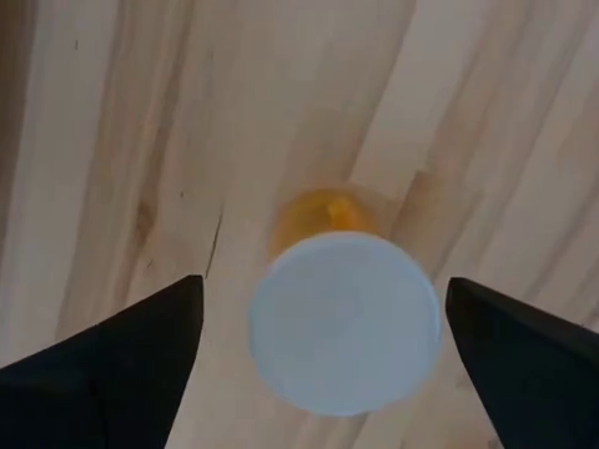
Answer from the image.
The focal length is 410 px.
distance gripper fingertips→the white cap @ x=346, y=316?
about 2.2 cm
